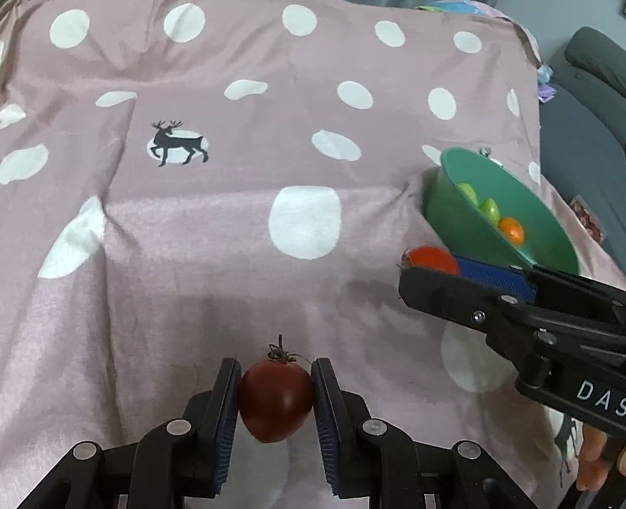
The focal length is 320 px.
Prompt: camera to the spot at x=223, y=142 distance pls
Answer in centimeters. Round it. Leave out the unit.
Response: 34

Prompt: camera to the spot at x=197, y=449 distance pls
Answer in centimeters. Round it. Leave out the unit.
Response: 6

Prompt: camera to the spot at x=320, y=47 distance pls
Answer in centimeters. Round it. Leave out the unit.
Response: 49

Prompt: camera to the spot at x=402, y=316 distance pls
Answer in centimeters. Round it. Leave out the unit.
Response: 24

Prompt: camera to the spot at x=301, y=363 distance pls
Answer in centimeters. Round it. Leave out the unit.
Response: 19

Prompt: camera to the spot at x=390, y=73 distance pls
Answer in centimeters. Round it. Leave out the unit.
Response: 54

